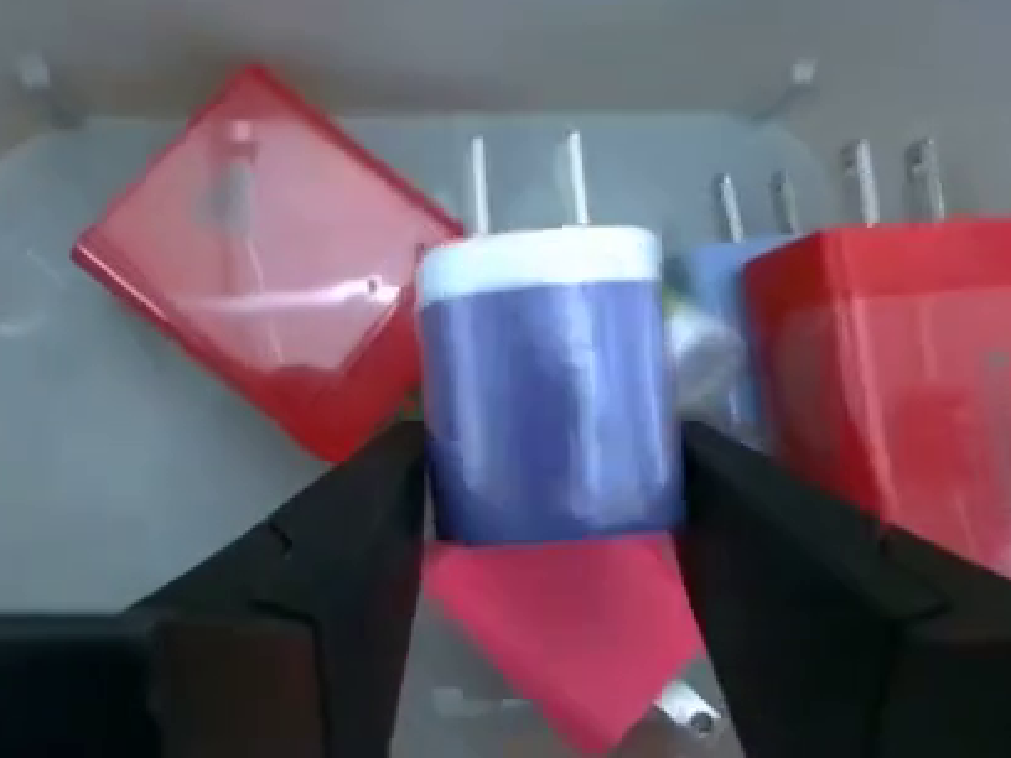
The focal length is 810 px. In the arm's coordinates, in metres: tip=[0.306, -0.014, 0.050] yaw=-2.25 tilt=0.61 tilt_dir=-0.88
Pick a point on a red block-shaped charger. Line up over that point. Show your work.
Red block-shaped charger: pixel (261, 239)
Where the gripper would land: (544, 452)
Offset right in the image: about -0.043 m
Offset up in the image: about 0.037 m
Image right, in the arm's axes = (cos(yaw), sin(yaw)) = (cos(-2.25), sin(-2.25)) = (-0.628, -0.778)
Image up, in the arm's axes = (-sin(yaw), cos(yaw)) = (0.778, -0.628)
Move = offset right * image right + offset up * image up = -0.043 * (-0.628, -0.778) + 0.037 * (0.778, -0.628) = (0.056, 0.010) m
Target = tip + move = (0.306, -0.014) + (0.056, 0.010) = (0.362, -0.004) m
Distance to move = sqrt(0.056^2 + 0.010^2) = 0.057 m
Lined up to begin with (within 0.02 m)? 0.057 >= 0.02, so no
